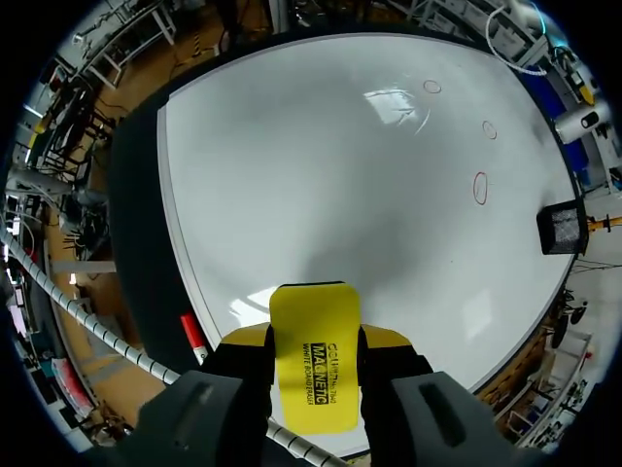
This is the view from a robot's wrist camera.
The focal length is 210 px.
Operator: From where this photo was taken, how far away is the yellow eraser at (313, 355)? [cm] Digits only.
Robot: 9.2
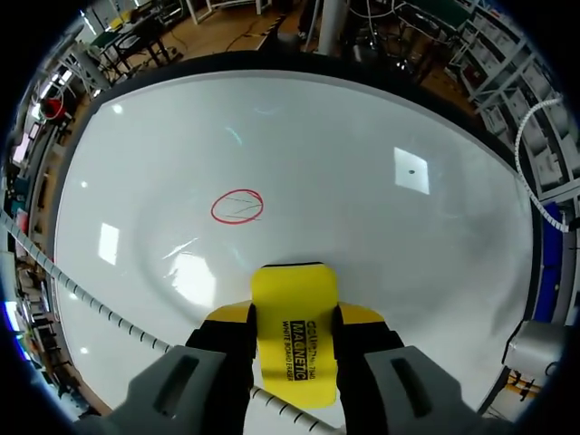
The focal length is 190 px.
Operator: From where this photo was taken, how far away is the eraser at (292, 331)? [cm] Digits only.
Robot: 9.2
